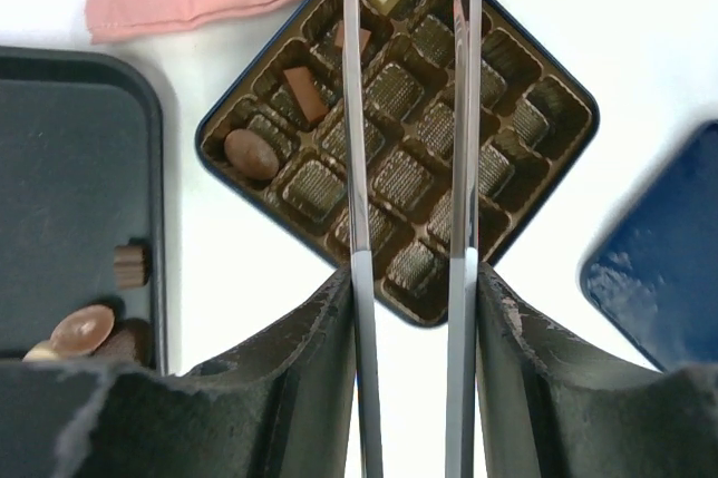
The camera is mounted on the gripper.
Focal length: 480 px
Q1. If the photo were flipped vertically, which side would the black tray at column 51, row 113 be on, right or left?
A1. Left.

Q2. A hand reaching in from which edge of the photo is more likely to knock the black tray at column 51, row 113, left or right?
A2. Left.

